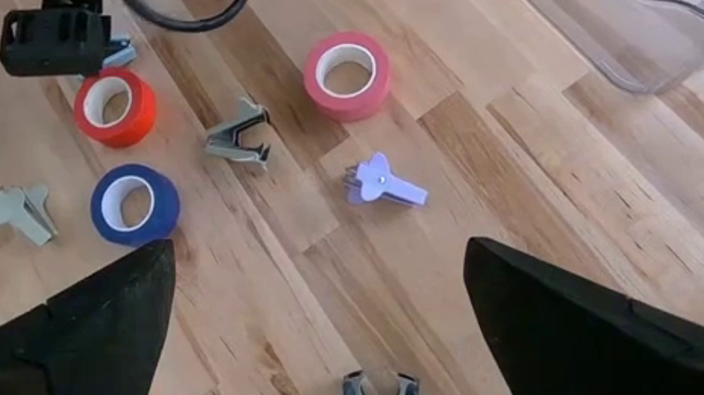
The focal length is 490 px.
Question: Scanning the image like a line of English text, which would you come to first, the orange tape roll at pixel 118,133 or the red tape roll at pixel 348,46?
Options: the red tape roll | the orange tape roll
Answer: the orange tape roll

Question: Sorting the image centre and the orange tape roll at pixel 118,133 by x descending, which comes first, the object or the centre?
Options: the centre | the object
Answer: the centre

